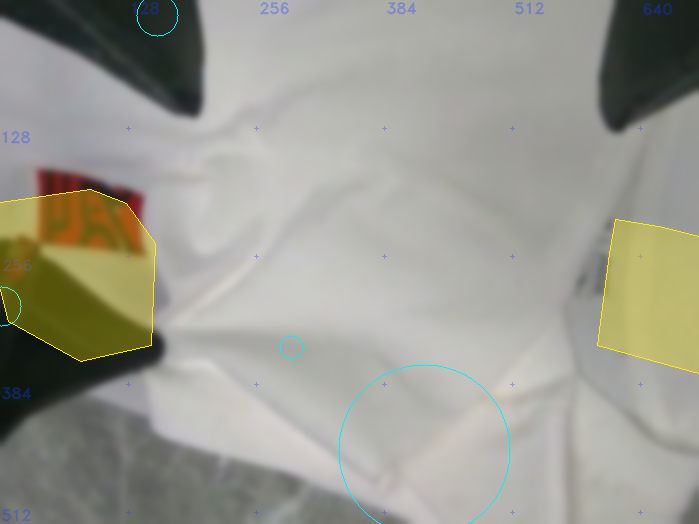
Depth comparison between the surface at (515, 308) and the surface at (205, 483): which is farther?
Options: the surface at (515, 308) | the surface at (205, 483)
the surface at (205, 483)
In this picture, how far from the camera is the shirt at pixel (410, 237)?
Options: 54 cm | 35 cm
35 cm
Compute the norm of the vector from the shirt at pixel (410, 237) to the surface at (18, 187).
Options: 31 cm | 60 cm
31 cm
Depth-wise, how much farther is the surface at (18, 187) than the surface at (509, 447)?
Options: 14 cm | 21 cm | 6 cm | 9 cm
21 cm
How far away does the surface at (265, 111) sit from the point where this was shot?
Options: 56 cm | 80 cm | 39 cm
39 cm
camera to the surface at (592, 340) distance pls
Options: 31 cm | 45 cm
31 cm
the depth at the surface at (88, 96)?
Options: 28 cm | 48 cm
48 cm
